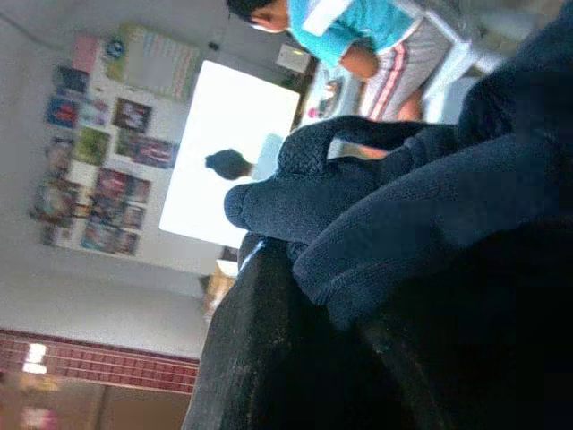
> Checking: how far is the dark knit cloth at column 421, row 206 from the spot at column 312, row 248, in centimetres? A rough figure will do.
About 2 centimeters, straight-line.
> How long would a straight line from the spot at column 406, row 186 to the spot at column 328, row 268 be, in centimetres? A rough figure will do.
2 centimeters
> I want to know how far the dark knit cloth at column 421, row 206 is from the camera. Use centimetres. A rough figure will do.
Somewhere near 6 centimeters.
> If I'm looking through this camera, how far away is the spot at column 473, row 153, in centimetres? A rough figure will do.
It's about 6 centimeters away.
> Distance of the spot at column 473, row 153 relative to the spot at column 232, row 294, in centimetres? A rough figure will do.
It's about 5 centimeters.
